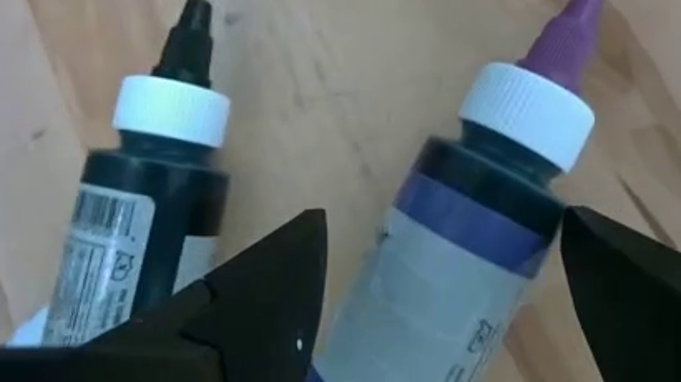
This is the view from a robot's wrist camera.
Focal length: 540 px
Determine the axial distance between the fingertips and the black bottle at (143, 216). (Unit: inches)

The black bottle at (143, 216): 0.6in.

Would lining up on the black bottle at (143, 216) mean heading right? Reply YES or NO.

NO

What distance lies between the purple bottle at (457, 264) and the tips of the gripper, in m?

My estimate: 0.008m.

